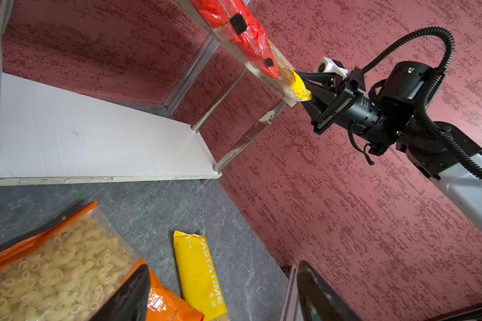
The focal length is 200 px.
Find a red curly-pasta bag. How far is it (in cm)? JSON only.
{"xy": [217, 1], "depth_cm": 14.7}
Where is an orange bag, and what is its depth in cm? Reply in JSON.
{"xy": [171, 319], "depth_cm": 29.4}
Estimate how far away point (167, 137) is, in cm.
53.2
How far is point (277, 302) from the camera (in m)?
0.529
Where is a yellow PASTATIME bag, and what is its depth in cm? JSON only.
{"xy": [201, 289], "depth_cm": 37.5}
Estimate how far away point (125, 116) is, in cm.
46.6
